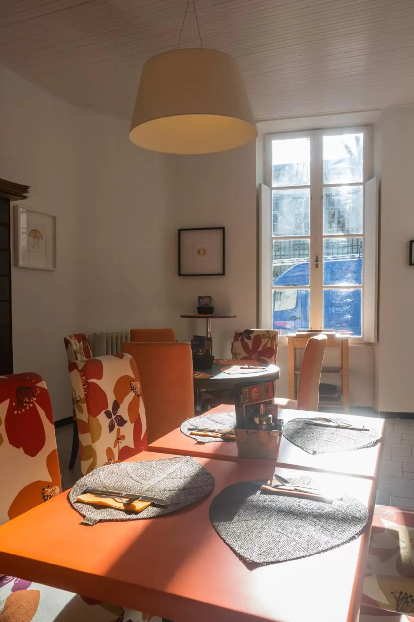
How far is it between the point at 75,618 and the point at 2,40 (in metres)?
3.82

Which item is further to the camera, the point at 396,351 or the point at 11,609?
the point at 396,351

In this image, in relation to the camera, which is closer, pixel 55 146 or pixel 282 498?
pixel 282 498

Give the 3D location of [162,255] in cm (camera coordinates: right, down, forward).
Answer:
(-50, -62, 564)

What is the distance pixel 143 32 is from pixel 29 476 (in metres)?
3.26

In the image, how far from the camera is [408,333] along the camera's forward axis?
5.07 m

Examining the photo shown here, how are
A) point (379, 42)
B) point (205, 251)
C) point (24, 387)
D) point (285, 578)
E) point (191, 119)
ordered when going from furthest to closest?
point (205, 251)
point (379, 42)
point (191, 119)
point (24, 387)
point (285, 578)

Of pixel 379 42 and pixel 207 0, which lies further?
pixel 379 42

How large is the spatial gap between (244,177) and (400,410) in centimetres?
292

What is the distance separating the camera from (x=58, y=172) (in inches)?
182

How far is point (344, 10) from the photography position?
338cm

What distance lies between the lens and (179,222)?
18.6 ft

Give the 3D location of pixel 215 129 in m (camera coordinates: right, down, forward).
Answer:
(0.04, -0.81, 2.27)

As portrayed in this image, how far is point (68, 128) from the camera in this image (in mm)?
4785

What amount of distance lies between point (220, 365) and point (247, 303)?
2.00 meters

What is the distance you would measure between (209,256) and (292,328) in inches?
48.9

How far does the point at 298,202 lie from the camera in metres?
5.72

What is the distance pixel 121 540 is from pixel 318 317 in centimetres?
494

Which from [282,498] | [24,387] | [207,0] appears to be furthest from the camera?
[207,0]

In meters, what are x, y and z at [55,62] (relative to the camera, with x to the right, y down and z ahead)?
(-1.19, -1.95, 3.99)

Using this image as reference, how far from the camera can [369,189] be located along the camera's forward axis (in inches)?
213

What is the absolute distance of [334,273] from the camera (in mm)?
5627

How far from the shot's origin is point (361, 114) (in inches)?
209
